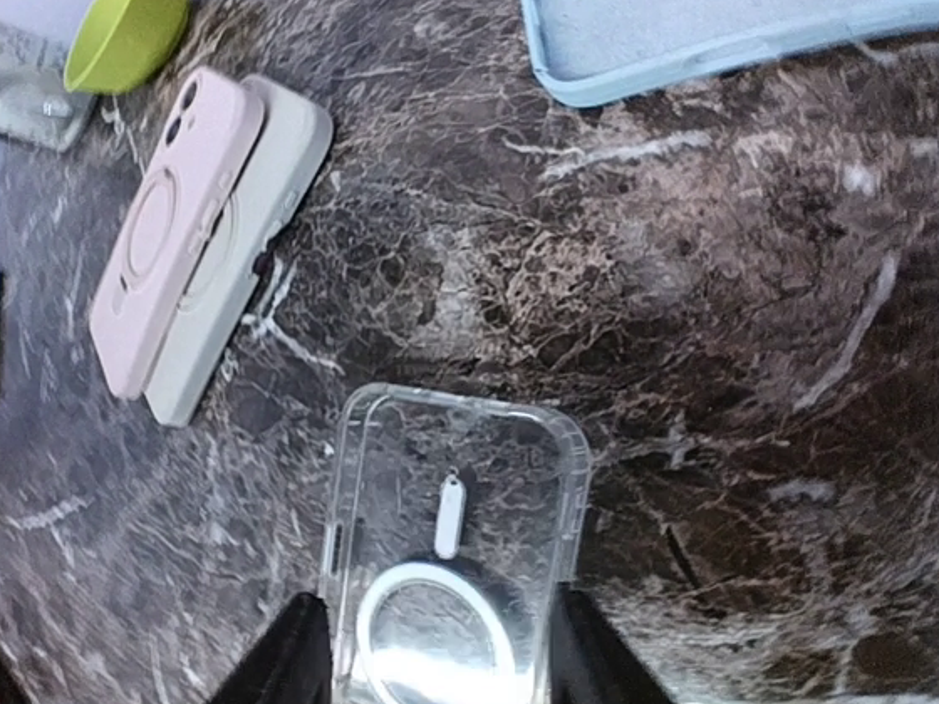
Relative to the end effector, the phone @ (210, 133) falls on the left.
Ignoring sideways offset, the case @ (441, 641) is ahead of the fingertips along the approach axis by 3.3 cm.
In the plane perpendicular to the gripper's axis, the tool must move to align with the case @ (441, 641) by 0.0 cm right and 5.8 cm down.
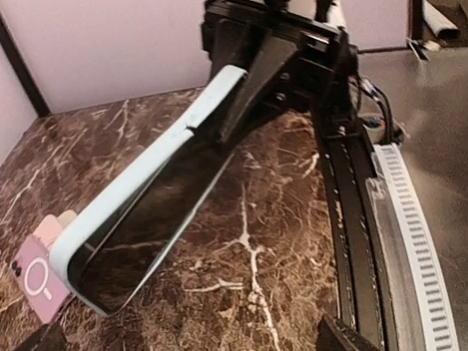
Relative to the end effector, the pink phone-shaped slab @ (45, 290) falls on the left.
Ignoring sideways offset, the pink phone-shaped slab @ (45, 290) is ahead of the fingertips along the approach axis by 24.6 cm.
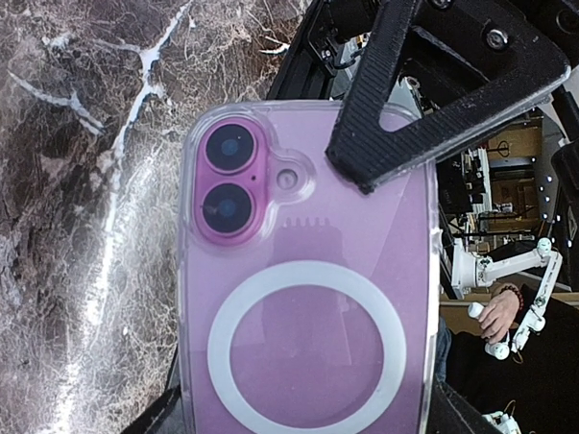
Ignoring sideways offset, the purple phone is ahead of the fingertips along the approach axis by 1.0 cm.
